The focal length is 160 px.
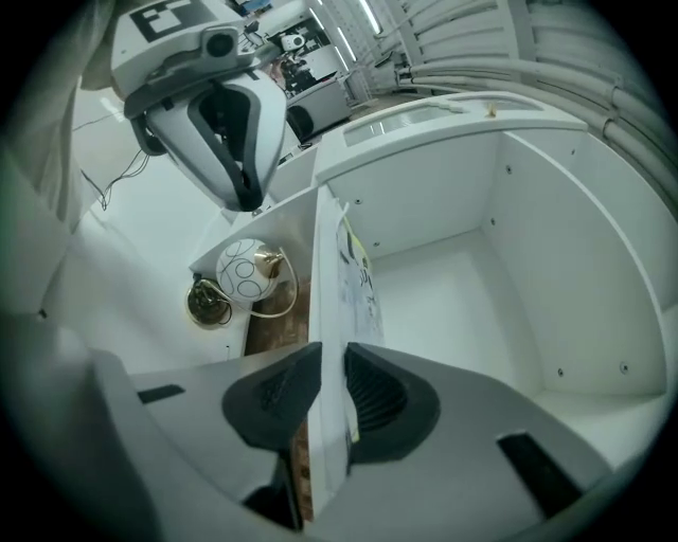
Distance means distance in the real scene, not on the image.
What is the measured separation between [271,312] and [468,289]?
23.72 inches

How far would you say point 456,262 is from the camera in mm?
319

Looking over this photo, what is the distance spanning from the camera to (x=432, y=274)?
33.3cm

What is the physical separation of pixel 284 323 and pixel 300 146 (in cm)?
177.2

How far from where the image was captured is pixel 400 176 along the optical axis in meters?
0.233

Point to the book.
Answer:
(358, 275)

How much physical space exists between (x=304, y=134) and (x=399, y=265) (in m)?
2.281

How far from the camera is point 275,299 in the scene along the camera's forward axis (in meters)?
0.583

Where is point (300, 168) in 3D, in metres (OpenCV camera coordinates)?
(-0.122, -0.305, 0.457)

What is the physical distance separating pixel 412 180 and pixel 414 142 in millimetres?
64

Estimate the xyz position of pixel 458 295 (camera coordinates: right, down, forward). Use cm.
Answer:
(24.9, 6.6, 28.4)

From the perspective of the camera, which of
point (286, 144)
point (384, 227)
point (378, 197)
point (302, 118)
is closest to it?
point (378, 197)

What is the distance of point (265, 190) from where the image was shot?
0.267 ft

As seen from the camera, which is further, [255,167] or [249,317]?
[249,317]

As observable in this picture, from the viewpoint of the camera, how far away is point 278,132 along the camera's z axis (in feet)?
0.273

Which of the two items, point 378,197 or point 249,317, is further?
point 249,317

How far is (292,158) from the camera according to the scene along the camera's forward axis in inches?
17.51

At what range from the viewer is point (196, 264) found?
0.399 m
